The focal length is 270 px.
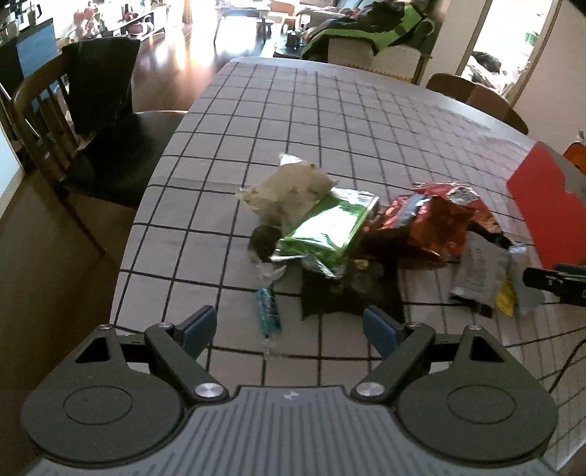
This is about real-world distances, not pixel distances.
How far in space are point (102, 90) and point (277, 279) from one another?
931 millimetres

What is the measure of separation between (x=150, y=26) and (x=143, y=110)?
6.684 ft

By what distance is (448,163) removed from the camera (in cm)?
35.4

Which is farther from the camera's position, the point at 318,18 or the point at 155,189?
the point at 318,18

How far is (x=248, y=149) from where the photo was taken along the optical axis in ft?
0.98

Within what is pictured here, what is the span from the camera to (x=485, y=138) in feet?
1.47

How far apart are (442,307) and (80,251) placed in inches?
52.64

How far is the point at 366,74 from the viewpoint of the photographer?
0.51m

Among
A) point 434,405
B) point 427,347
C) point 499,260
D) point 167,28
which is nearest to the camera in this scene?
point 434,405

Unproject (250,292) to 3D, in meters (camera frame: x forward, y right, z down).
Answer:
(0.205, -0.031, 0.038)

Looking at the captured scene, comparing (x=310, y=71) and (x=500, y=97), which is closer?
(x=310, y=71)

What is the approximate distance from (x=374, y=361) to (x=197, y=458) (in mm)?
179

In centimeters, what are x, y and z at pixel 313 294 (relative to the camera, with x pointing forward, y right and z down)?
(19.8, 1.7, 3.8)

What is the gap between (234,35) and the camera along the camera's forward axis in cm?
280.6

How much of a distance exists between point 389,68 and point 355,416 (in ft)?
6.95

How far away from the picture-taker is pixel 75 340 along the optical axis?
0.79 m

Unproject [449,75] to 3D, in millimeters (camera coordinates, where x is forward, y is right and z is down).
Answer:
(633, 498, -523)

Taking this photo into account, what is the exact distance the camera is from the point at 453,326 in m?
0.21

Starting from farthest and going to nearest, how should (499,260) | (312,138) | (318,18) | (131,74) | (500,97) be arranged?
(318,18) → (131,74) → (500,97) → (312,138) → (499,260)

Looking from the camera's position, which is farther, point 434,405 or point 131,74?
point 131,74

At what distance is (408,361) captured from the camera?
69mm

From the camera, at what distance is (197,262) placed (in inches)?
8.37

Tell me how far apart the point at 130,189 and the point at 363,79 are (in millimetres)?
625
